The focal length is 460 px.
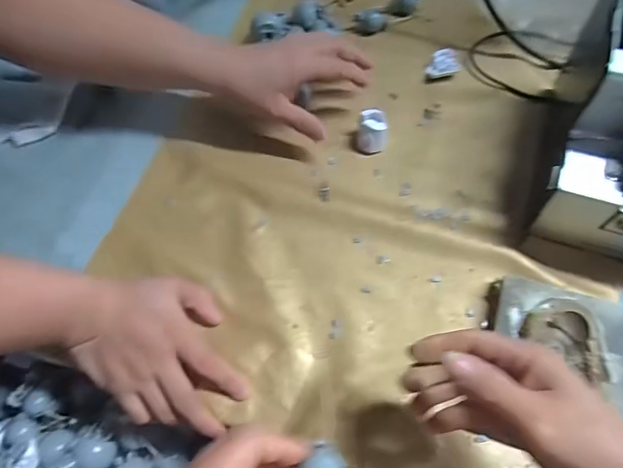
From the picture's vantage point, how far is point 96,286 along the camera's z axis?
1.200ft

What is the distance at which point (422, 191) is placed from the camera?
1.493 ft

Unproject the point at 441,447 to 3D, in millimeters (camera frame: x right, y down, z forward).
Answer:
(100, 163, 353)

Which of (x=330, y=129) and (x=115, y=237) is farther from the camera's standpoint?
(x=330, y=129)

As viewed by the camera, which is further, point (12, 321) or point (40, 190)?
point (40, 190)

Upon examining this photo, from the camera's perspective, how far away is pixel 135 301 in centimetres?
37.6

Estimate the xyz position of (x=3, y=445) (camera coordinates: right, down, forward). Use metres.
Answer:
(-0.282, 0.194, 0.424)

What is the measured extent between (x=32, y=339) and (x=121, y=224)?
0.493ft

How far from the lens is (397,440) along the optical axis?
348mm

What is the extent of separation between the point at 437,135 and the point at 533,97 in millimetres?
122

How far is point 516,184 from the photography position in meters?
0.458

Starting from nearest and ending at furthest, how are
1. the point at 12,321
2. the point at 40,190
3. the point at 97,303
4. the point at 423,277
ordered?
the point at 12,321
the point at 97,303
the point at 423,277
the point at 40,190

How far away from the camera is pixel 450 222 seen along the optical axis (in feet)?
1.437

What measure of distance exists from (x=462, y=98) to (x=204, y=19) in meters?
0.355

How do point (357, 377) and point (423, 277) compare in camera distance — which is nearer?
point (357, 377)

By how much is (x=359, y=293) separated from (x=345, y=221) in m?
0.072

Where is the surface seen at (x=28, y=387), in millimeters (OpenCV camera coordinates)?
(-277, 150, 453)

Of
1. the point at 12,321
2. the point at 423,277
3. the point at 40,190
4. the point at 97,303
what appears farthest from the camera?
the point at 40,190

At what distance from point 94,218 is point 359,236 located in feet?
0.858

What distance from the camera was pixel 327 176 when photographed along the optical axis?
18.50 inches

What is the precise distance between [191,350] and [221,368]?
28mm

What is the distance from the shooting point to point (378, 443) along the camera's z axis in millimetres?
348

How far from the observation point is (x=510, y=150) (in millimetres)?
477
